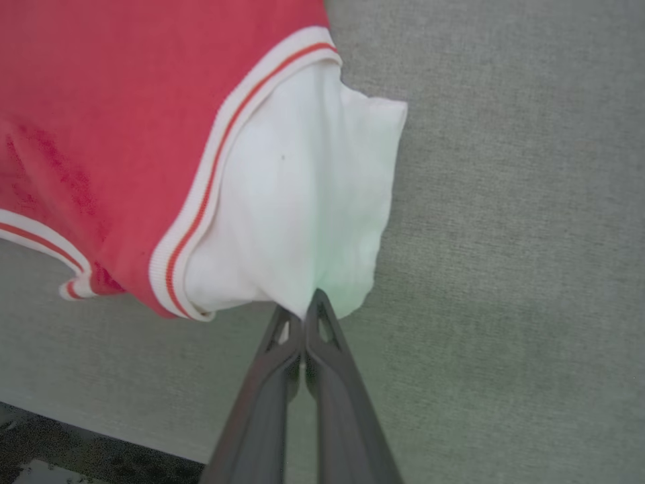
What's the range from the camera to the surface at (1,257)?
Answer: 6.9 in.
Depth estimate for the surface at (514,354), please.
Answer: 6.6 in.
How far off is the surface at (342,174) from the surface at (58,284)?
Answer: 6.7 in.
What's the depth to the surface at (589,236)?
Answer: 6.6 in.
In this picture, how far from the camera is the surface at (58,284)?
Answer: 6.8 in.
